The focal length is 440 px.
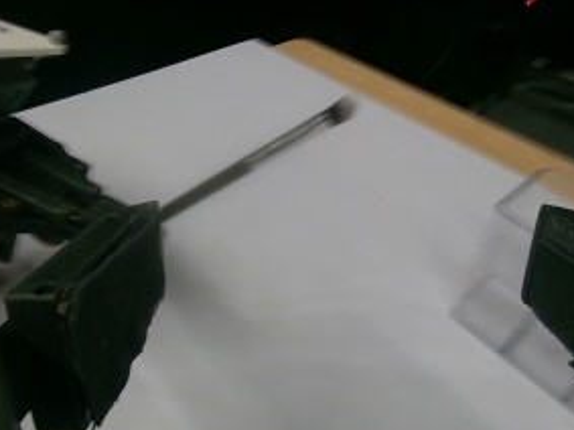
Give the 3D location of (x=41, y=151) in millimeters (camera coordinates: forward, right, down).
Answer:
(250, -138, -36)

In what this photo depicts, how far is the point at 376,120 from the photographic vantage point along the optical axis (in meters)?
0.488

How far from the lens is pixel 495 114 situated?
175.6cm

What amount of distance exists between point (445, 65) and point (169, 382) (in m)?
1.570

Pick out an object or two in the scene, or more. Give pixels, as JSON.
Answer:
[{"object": "organizer", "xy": [520, 299]}, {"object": "brush", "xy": [256, 161]}]

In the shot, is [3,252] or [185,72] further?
[185,72]

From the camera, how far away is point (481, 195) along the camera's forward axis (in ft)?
1.309

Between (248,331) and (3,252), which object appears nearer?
(3,252)

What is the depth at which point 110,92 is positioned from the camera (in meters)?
0.520

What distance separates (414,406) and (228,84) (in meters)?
0.420

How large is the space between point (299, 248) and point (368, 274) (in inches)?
2.26

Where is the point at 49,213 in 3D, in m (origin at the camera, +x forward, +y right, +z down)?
(0.211, -0.112, -0.001)

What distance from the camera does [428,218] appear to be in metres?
0.377

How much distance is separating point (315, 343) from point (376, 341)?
41 millimetres

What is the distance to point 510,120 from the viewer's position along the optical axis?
1723 millimetres

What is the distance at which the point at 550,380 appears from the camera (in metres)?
0.267

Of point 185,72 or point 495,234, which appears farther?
point 185,72

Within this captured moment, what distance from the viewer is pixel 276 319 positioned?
303 millimetres
